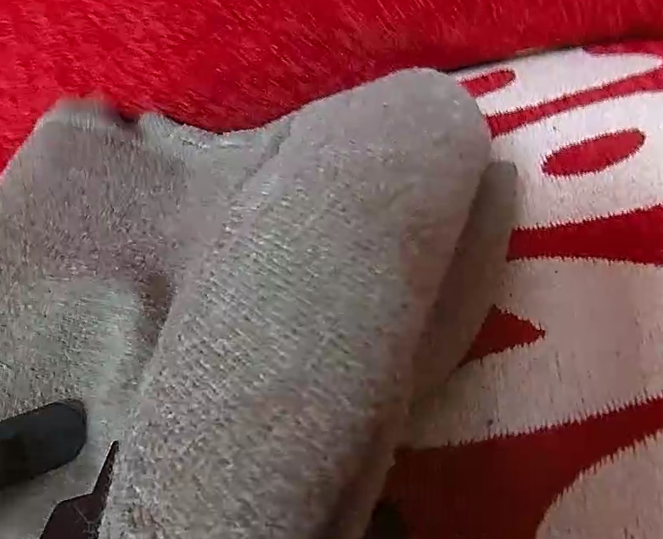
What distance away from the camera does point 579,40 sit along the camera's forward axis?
214 mm

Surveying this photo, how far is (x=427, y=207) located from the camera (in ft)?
0.355

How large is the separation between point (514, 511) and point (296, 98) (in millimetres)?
205

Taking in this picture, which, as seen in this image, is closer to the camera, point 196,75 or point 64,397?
point 64,397

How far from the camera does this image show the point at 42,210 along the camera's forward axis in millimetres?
168

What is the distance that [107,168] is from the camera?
19.3 cm

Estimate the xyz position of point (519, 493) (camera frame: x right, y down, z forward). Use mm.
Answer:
(51, 55, 120)

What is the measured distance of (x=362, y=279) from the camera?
0.095m

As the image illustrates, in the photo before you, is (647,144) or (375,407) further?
(647,144)

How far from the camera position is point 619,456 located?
0.372ft

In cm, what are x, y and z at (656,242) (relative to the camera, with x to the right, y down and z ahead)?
(10.6, -1.1, 14.5)

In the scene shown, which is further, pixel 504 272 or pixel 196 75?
pixel 196 75

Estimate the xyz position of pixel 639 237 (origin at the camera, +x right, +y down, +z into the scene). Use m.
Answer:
(0.101, -0.013, 0.149)

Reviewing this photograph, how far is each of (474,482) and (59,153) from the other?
0.625 feet

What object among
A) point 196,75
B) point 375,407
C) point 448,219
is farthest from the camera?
point 196,75

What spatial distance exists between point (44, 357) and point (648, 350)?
17.7 cm

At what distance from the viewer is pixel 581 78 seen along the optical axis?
0.210 metres

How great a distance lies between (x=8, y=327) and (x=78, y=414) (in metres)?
0.042

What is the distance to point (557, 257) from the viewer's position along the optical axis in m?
0.160

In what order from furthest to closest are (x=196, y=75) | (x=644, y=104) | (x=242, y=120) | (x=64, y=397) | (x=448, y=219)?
(x=242, y=120) > (x=196, y=75) > (x=644, y=104) > (x=64, y=397) > (x=448, y=219)

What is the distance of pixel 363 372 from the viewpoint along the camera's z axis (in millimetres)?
89

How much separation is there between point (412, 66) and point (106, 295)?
0.170 m

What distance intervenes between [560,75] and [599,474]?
0.588 feet
